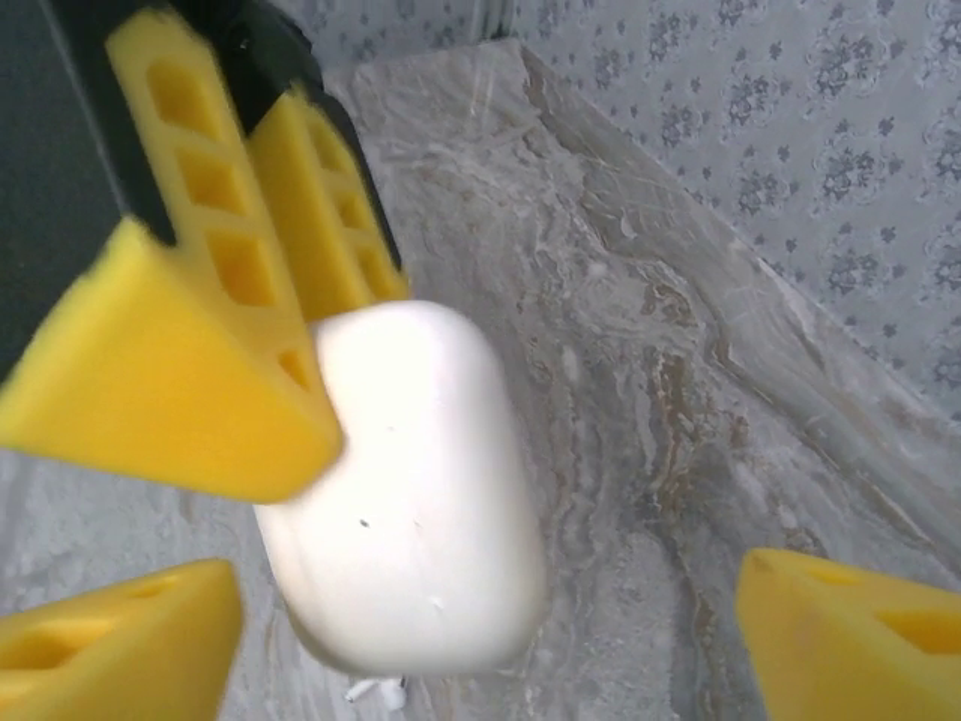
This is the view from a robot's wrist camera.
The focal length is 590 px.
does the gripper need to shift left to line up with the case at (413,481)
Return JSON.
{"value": true}
